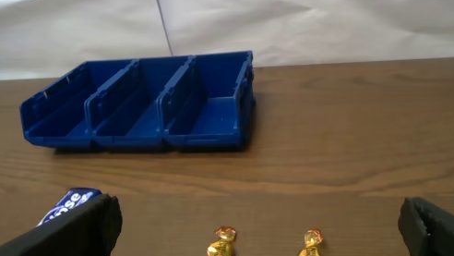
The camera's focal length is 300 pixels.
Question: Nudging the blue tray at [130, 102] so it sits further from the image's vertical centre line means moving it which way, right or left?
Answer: left

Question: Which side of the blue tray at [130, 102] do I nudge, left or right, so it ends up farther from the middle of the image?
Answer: right

